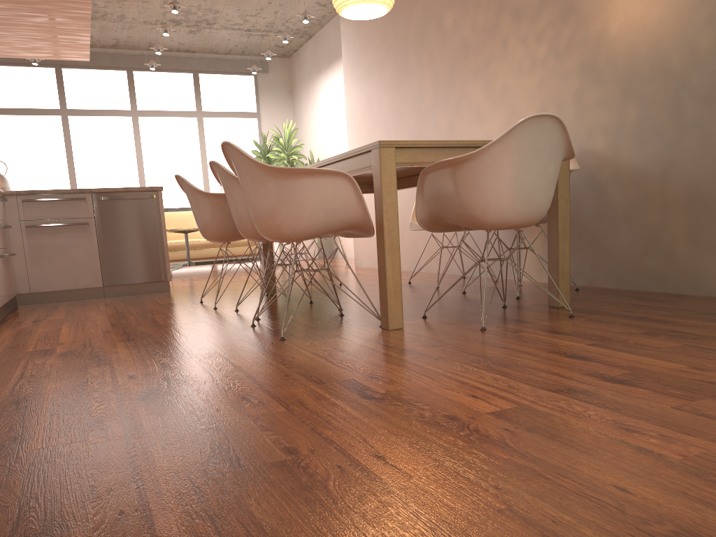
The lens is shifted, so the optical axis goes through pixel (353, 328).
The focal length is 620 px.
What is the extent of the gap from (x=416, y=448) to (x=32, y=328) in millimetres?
2960

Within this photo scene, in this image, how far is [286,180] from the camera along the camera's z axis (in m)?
2.57

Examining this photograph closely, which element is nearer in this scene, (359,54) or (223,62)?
(359,54)

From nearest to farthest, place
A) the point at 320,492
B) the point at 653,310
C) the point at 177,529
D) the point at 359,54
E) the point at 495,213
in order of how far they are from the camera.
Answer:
1. the point at 177,529
2. the point at 320,492
3. the point at 495,213
4. the point at 653,310
5. the point at 359,54

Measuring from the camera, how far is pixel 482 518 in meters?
0.96

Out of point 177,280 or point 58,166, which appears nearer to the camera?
point 177,280

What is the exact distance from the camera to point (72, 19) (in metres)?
6.03

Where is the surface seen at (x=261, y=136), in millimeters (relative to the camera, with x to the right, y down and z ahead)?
(-1573, -3296, 10608)

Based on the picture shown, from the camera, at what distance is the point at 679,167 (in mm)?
3238

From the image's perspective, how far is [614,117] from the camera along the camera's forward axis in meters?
3.59

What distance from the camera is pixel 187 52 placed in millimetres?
9943

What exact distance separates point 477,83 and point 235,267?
15.9 feet

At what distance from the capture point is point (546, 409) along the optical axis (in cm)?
148

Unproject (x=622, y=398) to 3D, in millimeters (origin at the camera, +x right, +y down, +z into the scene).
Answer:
(667, 175, 1530)

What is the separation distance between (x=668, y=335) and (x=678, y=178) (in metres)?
1.40

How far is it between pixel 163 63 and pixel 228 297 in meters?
6.90

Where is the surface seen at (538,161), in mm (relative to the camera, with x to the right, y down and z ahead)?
(763, -688, 2549)

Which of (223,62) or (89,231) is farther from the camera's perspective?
(223,62)

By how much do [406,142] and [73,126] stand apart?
8.50 metres

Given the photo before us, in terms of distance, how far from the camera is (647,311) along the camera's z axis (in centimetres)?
282

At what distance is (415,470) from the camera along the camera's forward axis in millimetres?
1166

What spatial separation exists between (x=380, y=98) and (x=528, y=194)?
4054mm

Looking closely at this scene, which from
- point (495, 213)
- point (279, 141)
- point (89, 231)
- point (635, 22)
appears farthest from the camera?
point (279, 141)
